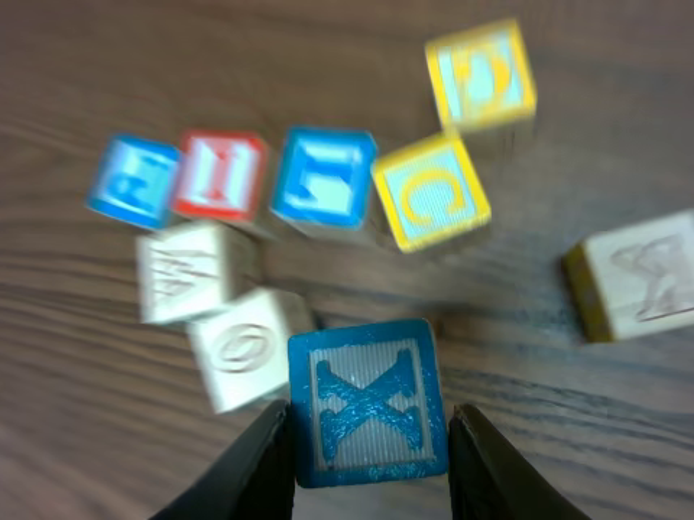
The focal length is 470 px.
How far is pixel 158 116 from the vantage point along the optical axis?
8.40 inches

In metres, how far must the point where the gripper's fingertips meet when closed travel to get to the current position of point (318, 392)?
0.013

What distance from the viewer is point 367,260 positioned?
174 mm

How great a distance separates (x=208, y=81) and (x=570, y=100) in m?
0.150

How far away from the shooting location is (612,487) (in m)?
0.140

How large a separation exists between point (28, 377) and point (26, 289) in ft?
0.128

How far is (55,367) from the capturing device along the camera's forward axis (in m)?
0.204

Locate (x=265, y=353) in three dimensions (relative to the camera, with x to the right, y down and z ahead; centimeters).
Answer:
(-2.5, 2.9, 14.7)

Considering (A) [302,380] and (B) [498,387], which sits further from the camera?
(B) [498,387]

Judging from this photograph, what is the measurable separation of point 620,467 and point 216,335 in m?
0.133

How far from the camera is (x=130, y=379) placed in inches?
7.60

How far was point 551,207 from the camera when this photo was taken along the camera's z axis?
6.28 inches

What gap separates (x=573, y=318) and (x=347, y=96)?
0.120 meters

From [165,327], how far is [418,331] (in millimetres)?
131

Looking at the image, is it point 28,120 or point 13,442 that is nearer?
point 13,442

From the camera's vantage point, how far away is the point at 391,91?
0.184 m

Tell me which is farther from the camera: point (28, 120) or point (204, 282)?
point (28, 120)

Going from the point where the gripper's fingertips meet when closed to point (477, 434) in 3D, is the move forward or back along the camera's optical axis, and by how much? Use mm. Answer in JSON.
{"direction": "back", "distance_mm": 18}

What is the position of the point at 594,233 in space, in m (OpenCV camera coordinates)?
(0.084, -0.009, 0.154)

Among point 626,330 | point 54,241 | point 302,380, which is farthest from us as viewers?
point 54,241

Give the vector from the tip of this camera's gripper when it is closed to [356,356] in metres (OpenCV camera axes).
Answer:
(-0.003, -0.015, 0.002)

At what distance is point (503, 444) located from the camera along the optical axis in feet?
0.238

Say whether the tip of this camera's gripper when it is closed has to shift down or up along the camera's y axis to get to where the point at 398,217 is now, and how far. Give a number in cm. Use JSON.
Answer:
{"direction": "up", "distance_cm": 4.7}

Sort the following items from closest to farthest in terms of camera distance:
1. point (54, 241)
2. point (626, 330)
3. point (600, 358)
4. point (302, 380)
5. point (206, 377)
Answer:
point (302, 380)
point (626, 330)
point (600, 358)
point (206, 377)
point (54, 241)

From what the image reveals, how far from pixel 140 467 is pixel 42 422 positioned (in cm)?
5.1

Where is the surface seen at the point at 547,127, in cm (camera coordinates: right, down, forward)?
(7.3, -4.8, 16.5)

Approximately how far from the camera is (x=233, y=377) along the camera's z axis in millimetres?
148
